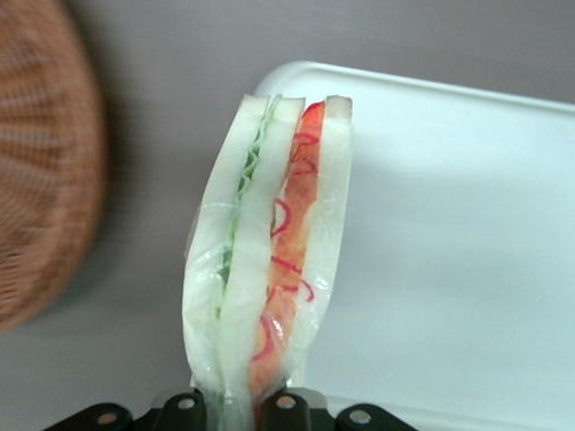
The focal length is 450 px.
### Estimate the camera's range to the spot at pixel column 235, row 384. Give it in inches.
4.8

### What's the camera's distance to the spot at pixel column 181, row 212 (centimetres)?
31.5

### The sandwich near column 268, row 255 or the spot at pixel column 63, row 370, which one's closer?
sandwich near column 268, row 255

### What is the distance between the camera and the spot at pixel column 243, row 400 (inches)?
4.8

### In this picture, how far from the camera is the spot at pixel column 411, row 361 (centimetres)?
34.4

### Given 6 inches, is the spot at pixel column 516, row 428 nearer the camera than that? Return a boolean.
False

